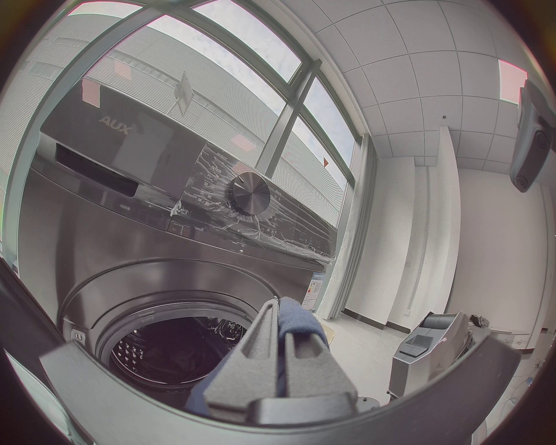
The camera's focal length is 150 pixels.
Identify the one closer to the camera: point (293, 246) or point (407, 291).
A) point (407, 291) B) point (293, 246)
=> B) point (293, 246)
Could you estimate how far point (367, 235) is from the camera?
A) 3.80 m B) 2.19 m C) 6.61 m
=> B) 2.19 m
From this vantage point, how far off is point (243, 269)?
A) 0.06 m B) 0.41 m C) 0.11 m D) 0.21 m
=> D) 0.21 m
Estimate depth: point (334, 271).
A) 0.82 m B) 3.92 m C) 0.37 m D) 1.79 m
=> D) 1.79 m
Check whether the distance from the camera to point (273, 106) exceeds 1.7 m.
A) No B) Yes
=> A) No
What is the distance between the camera and point (337, 149)?
A) 1.79 m B) 3.57 m C) 1.27 m D) 2.53 m
=> A) 1.79 m
Point (337, 149) is how far from point (293, 246)?
A) 0.36 m B) 1.98 m C) 0.63 m D) 1.12 m
=> B) 1.98 m
